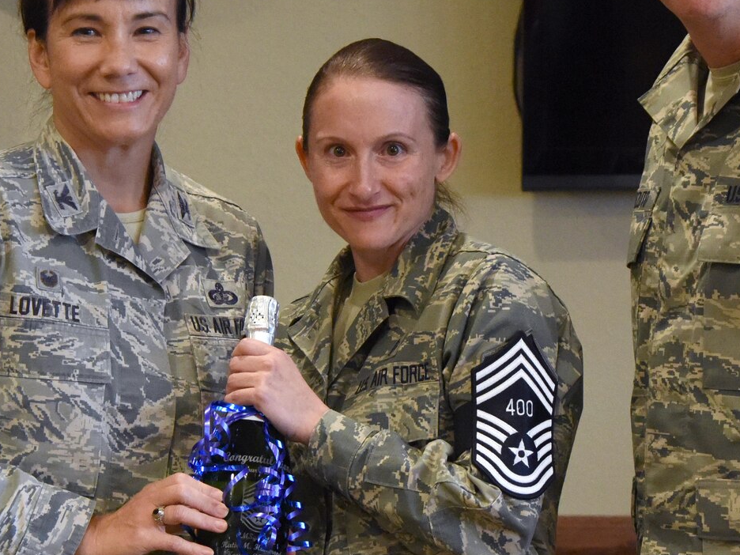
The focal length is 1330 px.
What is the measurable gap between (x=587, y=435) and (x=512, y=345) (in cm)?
134

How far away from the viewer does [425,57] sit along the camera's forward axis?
8.88ft

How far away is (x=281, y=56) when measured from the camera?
2.74m

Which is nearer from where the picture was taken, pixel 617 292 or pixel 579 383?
pixel 579 383

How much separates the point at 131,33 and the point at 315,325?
0.40 m

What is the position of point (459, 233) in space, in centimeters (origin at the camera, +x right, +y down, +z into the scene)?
(11, -5, 156)

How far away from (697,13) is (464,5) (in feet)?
4.11

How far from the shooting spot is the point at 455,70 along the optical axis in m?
2.70

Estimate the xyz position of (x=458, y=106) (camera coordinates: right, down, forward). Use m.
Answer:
(0.18, -0.35, 2.71)

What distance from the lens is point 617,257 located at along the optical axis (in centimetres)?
268

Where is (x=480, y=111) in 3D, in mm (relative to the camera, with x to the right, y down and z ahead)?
(225, -338, 2702)

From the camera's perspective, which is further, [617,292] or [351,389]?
[617,292]

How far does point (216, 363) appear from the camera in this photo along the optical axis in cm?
157

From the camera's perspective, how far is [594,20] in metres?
2.55

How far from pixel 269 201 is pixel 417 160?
1.26 m

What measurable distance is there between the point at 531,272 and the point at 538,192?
1.19m

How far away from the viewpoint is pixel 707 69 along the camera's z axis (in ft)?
5.22

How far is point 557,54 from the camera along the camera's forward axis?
2.57 meters

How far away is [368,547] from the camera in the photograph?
1.47m

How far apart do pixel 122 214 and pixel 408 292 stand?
1.18 ft

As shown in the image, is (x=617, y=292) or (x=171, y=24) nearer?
(x=171, y=24)
